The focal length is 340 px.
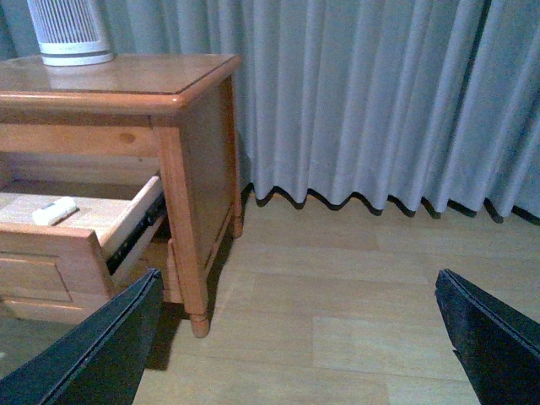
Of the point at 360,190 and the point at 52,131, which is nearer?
the point at 52,131

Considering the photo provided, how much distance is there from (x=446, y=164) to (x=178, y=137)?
84.7cm

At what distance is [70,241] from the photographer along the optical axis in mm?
338

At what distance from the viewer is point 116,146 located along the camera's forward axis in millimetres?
462

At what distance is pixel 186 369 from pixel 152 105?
19.39 inches

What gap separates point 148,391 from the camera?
0.604 m

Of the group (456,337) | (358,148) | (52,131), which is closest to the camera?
(456,337)

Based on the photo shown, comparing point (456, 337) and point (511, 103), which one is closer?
point (456, 337)

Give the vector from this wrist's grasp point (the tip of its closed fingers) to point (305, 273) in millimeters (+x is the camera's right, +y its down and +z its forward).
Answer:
(85, 153, 778)

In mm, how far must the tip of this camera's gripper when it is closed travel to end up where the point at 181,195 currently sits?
418

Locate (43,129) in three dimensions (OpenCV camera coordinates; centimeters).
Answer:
(-31.7, -10.8, 46.6)

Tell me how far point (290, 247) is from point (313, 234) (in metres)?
0.098

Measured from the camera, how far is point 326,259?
92.9cm

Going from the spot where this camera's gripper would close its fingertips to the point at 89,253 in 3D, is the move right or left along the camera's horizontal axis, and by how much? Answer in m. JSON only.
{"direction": "left", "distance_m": 0.193}

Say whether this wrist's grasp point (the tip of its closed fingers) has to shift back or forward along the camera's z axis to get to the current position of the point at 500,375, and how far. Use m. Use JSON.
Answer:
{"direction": "back", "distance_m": 0.024}

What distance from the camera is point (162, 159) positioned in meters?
0.468

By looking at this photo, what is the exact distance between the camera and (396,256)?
94.0 cm

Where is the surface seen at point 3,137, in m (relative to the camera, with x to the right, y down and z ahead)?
(-0.383, -0.099, 0.478)

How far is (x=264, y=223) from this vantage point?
1.059 metres

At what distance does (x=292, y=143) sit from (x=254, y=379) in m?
0.646

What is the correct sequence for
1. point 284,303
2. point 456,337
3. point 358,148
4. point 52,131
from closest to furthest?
point 456,337, point 52,131, point 284,303, point 358,148

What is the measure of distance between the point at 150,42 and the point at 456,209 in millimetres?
1095

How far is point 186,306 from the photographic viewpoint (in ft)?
1.980

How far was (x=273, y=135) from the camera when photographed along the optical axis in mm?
995

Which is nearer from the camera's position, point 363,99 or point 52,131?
point 52,131

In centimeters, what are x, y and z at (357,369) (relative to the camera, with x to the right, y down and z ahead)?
(16.8, 31.4, 64.3)

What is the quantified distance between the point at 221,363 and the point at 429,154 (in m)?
0.790
